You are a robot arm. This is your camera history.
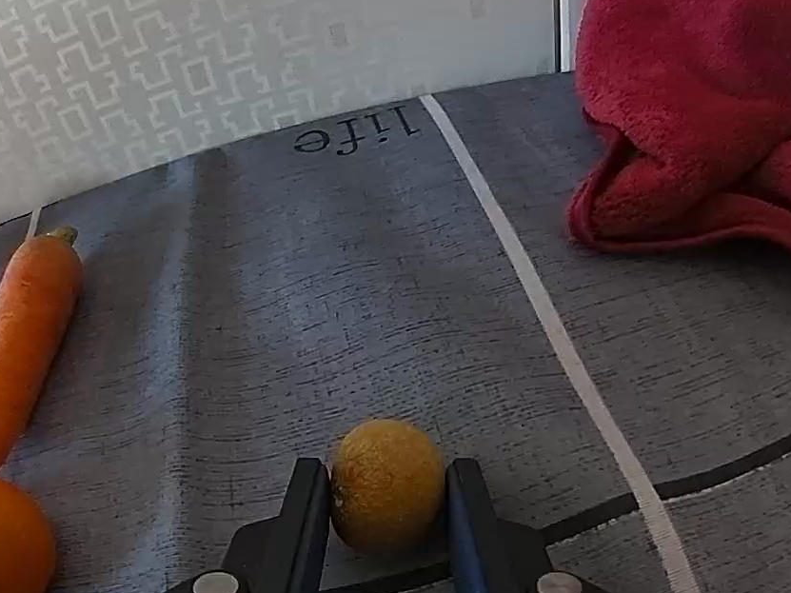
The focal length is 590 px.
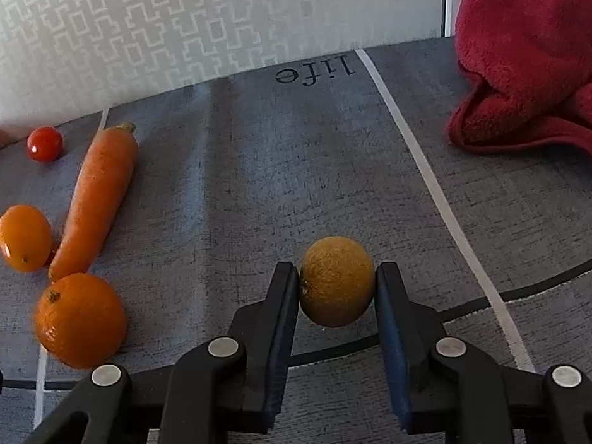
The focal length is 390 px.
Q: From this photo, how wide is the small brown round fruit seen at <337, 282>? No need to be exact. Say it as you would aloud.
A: One inch.
